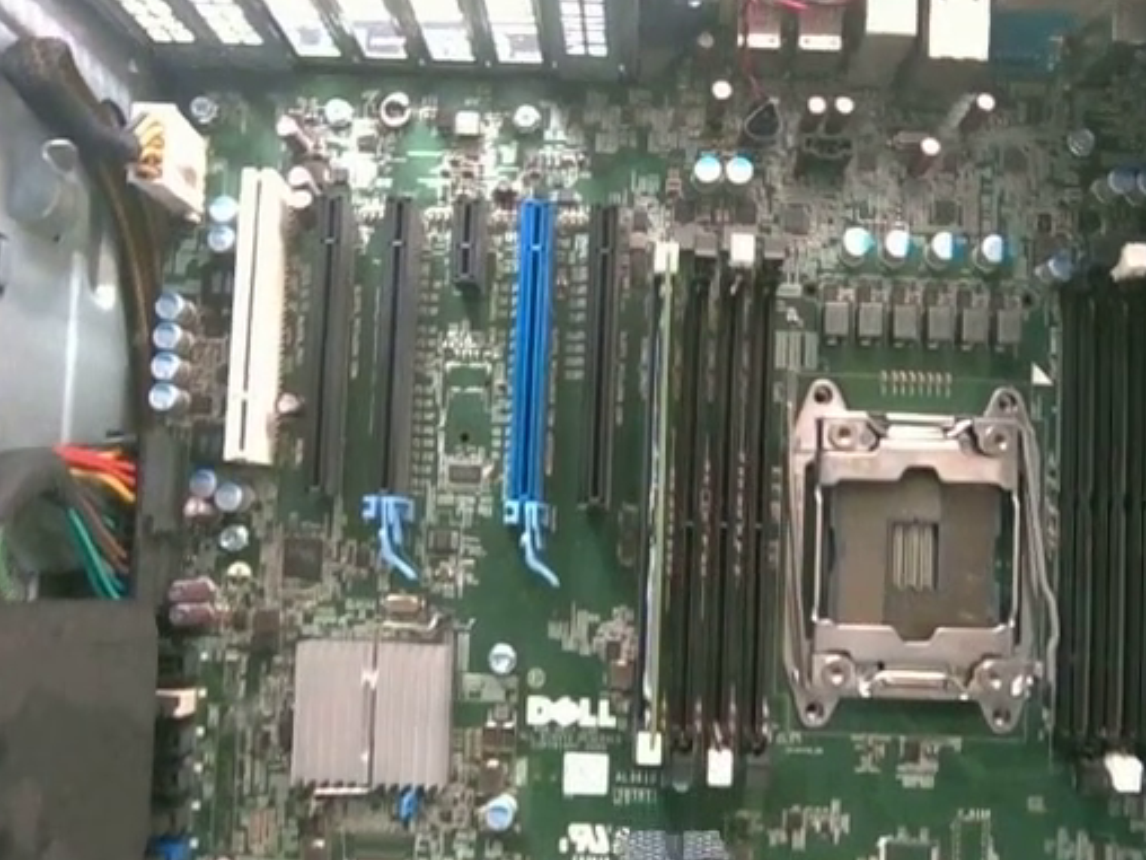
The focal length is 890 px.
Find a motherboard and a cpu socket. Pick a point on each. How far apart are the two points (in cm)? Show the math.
Motherboard: at (671, 472), depth ≈ 26.5 cm
Cpu socket: at (908, 547), depth ≈ 26.4 cm
Offset in the image plane ≈ 7.4 cm
Depth offset = 26.5 − 26.4 = 0.1 cm
Total distance = √(offset in the image plane² + depth offset²) = √(7.4² + 0.1²) = 7.4 cm
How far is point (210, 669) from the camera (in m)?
0.266
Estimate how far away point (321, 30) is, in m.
0.256
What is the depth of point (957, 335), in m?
0.268
